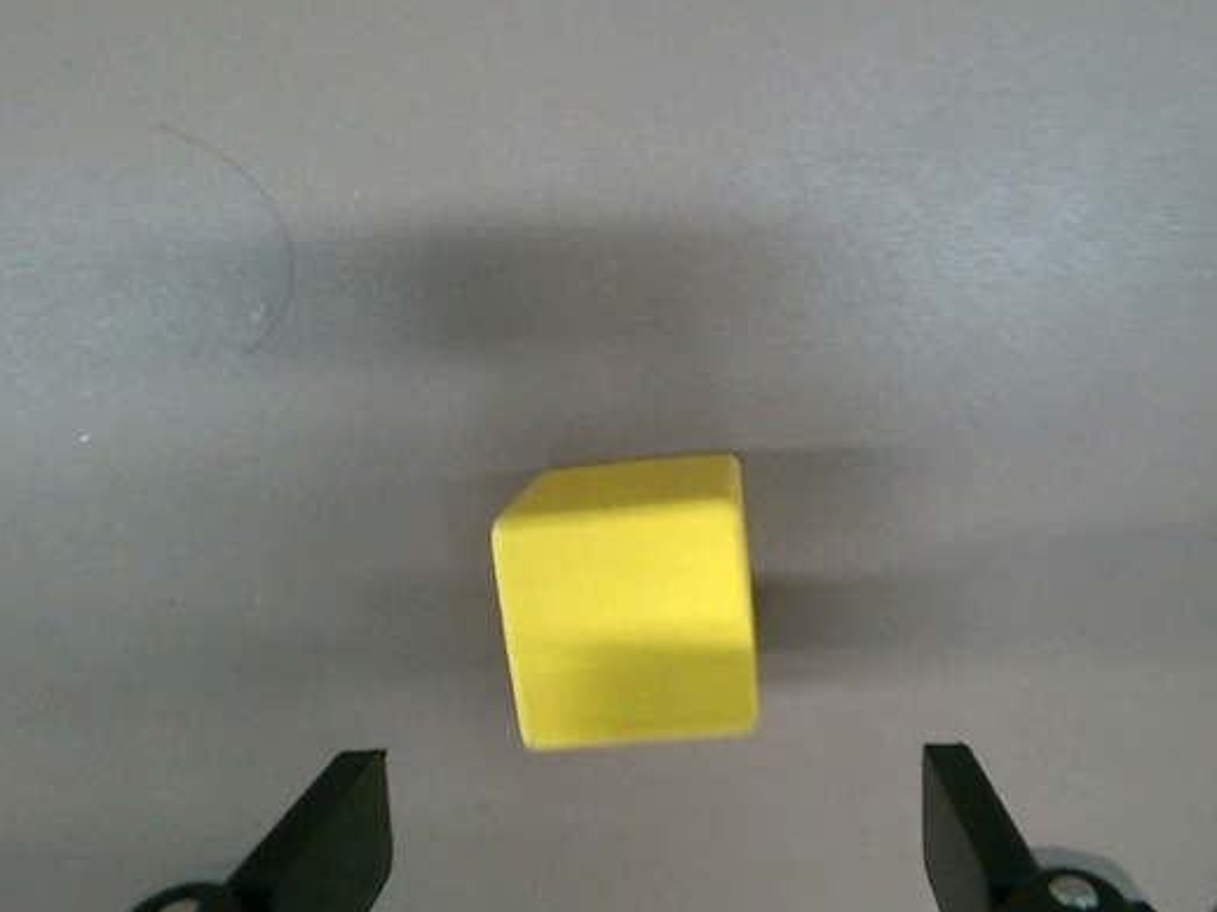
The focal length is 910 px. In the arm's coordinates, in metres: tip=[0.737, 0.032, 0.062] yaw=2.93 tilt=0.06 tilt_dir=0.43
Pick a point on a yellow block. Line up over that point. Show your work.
Yellow block: pixel (624, 582)
Spot straight below the gripper: (668, 704)
Gap right in the picture ≈ -0.008 m
Gap up in the picture ≈ 0.026 m
Picture right, in the arm's axes = (cos(yaw), sin(yaw)) = (cos(2.93), sin(2.93)) = (-0.978, 0.210)
Picture up, in the arm's axes = (-sin(yaw), cos(yaw)) = (-0.210, -0.978)
Move = gap right × picture right + gap up × picture up = -0.008 × (-0.978, 0.210) + 0.026 × (-0.210, -0.978) = (0.002, -0.027) m
New position = tip + move = (0.737, 0.032) + (0.002, -0.027) = (0.739, 0.005) m
Distance to move = √(0.002² + (-0.027)²) = 0.027 m
Lined up before the move (within 0.02 m)? 0.027 ≥ 0.02, so no
